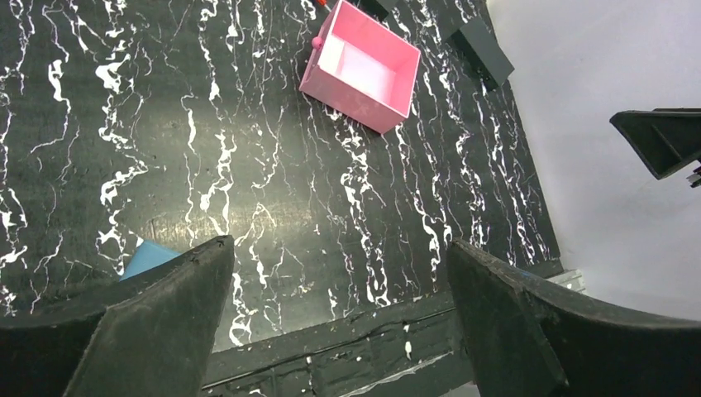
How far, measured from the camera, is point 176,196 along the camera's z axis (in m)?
0.44

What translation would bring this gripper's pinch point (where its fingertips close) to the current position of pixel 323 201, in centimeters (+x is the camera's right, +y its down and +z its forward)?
(-2.9, -1.9, 39.5)

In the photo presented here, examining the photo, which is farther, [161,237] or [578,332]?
[161,237]

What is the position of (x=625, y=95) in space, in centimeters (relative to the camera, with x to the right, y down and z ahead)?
(55.9, -21.1, 70.0)

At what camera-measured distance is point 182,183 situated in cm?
45.1

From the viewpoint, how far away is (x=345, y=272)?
1.752 ft

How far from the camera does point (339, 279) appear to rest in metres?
0.53

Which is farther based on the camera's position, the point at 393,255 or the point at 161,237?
the point at 393,255

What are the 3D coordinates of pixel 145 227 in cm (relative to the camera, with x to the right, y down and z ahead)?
(-23.4, 2.9, 41.9)

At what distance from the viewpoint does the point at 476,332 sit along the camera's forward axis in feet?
0.38

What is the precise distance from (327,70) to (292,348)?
15.34 inches

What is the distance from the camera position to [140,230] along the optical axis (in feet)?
1.36

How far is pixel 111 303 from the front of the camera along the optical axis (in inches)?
3.10

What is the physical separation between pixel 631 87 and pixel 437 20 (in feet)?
1.35

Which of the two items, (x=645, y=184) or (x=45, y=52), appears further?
(x=645, y=184)

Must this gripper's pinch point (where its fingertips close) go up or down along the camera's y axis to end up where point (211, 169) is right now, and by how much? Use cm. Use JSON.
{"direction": "up", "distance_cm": 6.0}

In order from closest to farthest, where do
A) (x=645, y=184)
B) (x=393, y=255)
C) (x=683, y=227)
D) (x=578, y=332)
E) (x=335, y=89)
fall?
(x=578, y=332), (x=335, y=89), (x=393, y=255), (x=683, y=227), (x=645, y=184)

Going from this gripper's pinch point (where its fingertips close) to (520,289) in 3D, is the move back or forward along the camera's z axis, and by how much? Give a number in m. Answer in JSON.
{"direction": "back", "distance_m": 0.059}

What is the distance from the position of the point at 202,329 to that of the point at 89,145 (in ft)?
1.31

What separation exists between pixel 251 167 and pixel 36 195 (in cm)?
23.8

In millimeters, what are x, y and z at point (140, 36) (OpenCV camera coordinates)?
(-271, -219, 469)

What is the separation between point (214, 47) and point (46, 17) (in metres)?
0.19

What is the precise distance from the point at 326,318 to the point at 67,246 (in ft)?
1.05

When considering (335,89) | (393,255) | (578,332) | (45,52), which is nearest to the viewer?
(578,332)

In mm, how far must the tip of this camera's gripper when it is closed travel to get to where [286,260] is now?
358

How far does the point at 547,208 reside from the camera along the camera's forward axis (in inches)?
32.71

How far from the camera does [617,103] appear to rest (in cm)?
71.2
